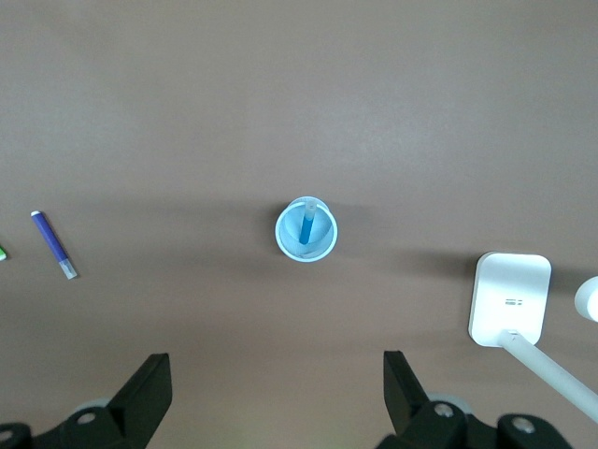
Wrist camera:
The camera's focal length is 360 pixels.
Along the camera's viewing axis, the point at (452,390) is 0.660 m out.
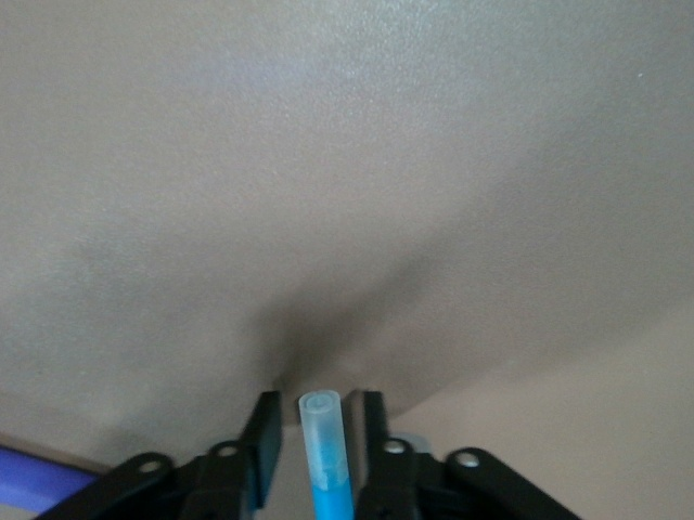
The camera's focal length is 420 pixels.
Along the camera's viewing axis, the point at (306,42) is 0.131 m out.
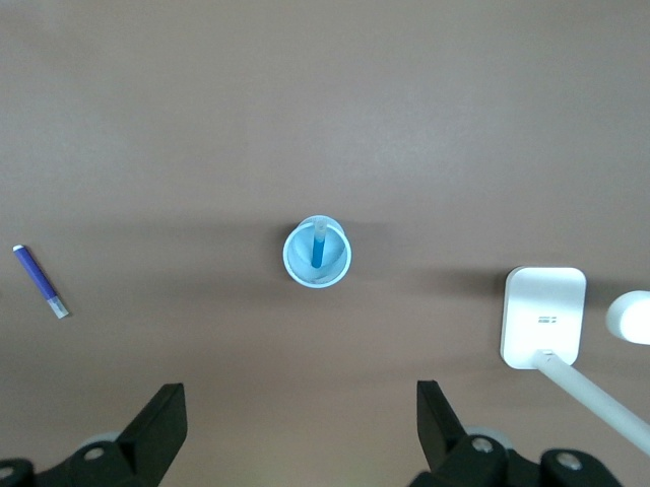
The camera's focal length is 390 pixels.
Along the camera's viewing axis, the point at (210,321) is 0.640 m out.
